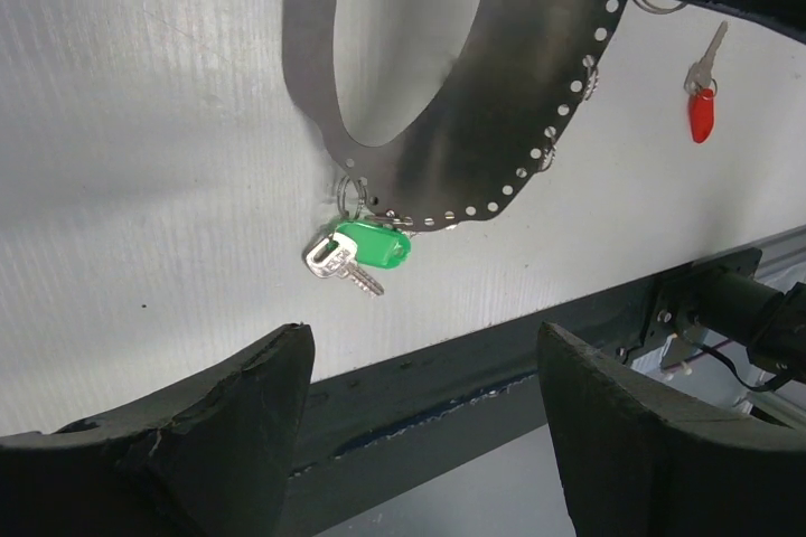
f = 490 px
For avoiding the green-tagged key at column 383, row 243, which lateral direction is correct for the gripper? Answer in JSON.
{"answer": "right"}
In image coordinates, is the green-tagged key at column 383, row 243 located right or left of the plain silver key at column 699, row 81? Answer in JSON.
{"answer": "left"}
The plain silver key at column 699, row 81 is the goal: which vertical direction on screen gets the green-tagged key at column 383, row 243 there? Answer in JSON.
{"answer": "up"}
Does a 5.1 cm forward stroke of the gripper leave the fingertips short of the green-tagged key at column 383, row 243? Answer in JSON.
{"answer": true}
